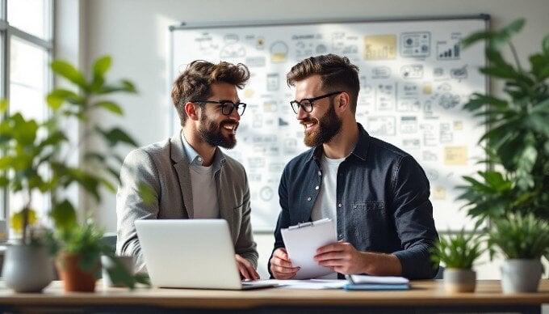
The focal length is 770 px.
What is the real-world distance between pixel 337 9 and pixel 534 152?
3.16m

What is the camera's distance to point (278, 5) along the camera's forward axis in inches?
200

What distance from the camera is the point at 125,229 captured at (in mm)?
2855

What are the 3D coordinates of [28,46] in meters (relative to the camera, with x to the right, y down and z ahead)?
(-1.60, -0.72, 4.97)

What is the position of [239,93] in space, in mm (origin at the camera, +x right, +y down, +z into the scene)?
(-235, -424, 5121)

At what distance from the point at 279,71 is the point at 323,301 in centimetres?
327

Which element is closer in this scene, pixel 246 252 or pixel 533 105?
pixel 533 105

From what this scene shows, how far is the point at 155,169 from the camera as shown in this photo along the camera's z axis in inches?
120

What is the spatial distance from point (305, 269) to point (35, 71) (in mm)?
3098

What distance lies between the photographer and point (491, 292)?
2.07m

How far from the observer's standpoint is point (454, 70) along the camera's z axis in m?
4.93

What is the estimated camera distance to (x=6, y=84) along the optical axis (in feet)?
15.0

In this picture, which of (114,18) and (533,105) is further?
(114,18)

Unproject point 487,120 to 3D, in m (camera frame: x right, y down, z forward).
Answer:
(0.59, -0.10, 2.11)

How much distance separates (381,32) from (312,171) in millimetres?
2003

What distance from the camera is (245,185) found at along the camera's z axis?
11.1 feet

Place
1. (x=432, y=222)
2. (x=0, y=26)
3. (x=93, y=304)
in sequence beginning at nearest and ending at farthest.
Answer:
(x=93, y=304) < (x=432, y=222) < (x=0, y=26)

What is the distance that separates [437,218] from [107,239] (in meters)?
2.29

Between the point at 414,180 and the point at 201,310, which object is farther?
the point at 414,180

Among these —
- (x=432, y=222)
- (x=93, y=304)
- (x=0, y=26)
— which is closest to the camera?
(x=93, y=304)

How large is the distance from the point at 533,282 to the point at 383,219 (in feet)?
3.47

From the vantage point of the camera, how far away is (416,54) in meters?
4.96

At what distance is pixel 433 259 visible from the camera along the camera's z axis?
2131 millimetres
